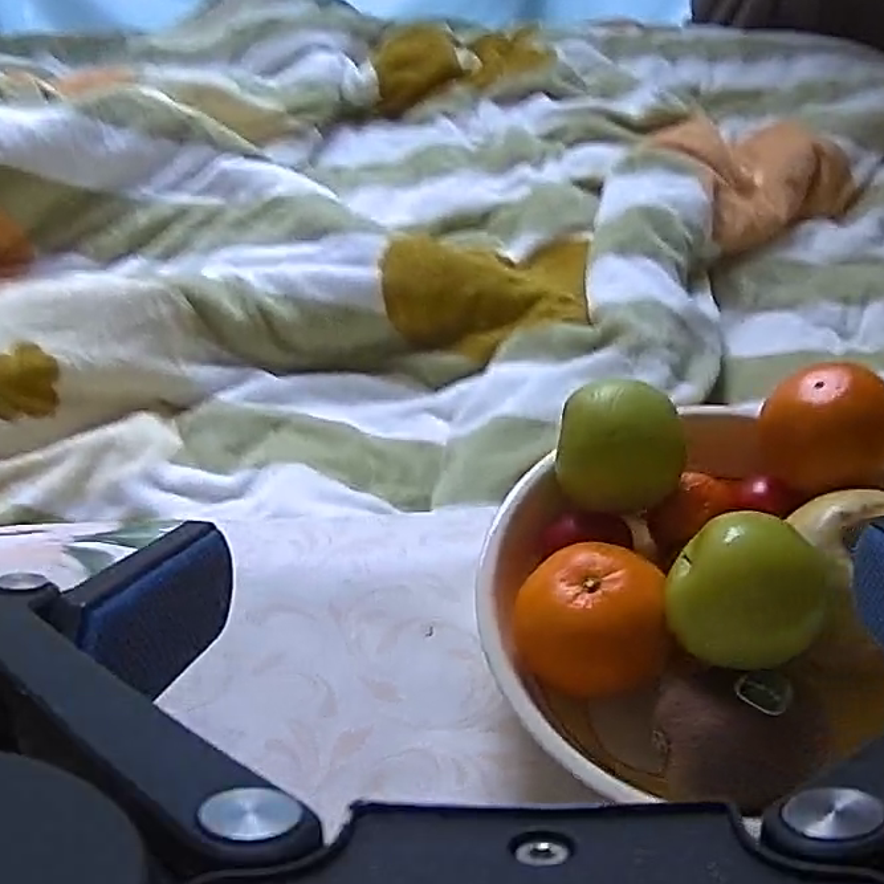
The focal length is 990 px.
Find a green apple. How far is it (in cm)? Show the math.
Location: (750, 597)
Edge pixels: (694, 656), (801, 536)
Span in the image = √((801 − 694)² + (656 − 536)²) = 161 px
Real span ≈ 5.1 cm
Depth = focal length × real span / span in the image = 990 × 5.1 / 161 = 31.4 cm
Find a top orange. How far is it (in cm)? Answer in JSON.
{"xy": [831, 423], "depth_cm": 36.7}
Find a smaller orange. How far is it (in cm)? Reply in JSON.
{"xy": [589, 615], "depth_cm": 31.9}
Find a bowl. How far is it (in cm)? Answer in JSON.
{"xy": [595, 740], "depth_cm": 31.3}
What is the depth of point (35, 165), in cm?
79.9
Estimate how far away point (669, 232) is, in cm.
82.8
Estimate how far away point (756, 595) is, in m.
0.297
